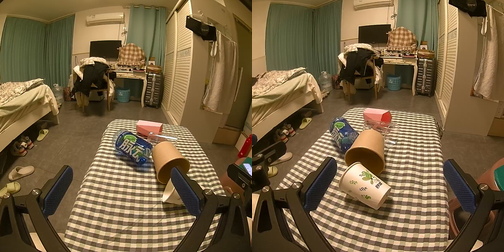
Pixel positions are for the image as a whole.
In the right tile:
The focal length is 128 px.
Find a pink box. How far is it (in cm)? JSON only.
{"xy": [377, 115], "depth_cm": 42.8}
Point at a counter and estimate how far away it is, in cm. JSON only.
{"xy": [411, 190], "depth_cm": 23.7}
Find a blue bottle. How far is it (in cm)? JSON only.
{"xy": [343, 134], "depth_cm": 31.0}
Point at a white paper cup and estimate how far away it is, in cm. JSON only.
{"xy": [365, 184], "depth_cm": 19.4}
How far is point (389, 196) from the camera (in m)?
0.228
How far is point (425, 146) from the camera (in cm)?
36.8
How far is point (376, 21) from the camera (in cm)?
210.5
